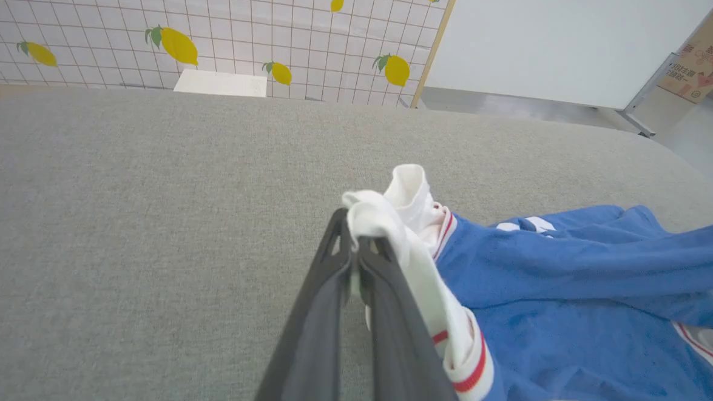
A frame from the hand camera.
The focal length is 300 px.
<question>How distant is the point at x=642, y=84 from the point at x=250, y=249 in inches? Number only.</question>
<answer>73.5</answer>
<question>Is the point at x=250, y=249 farther from the camera than the point at x=159, y=84, or is it the other way around?</question>
<answer>point at x=159, y=84</answer>
<question>If you measured from the camera, would the point at x=642, y=84 or the point at x=113, y=306 be closer?</question>
<answer>point at x=113, y=306</answer>
<question>the camera and the point at x=482, y=241 more than 5 in apart?</question>
<answer>yep</answer>
<question>Hey, which is nearer the camera, the point at x=281, y=13 or the point at x=372, y=263?</question>
<answer>point at x=372, y=263</answer>
<question>Give me the direct distance from the point at x=482, y=241 to the point at x=281, y=13. In inches, please. Number only.</question>
<answer>29.9</answer>
<question>Based on this photo, what's the distance between the point at x=113, y=306 and the point at x=372, y=263 in inches? Number only.</question>
<answer>7.3</answer>
